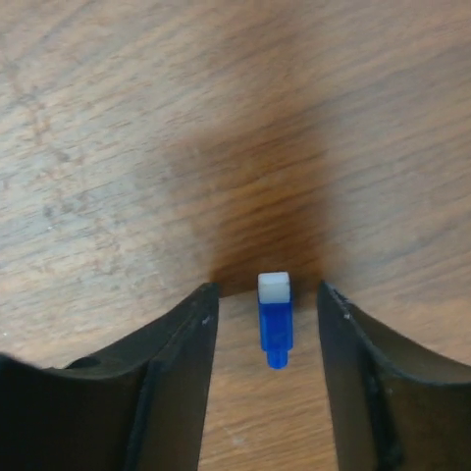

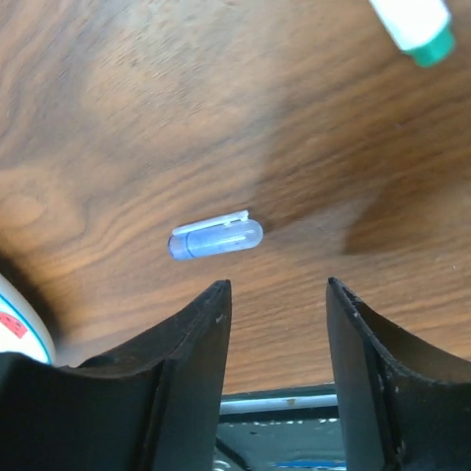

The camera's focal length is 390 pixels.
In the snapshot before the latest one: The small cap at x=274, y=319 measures 13 mm across.
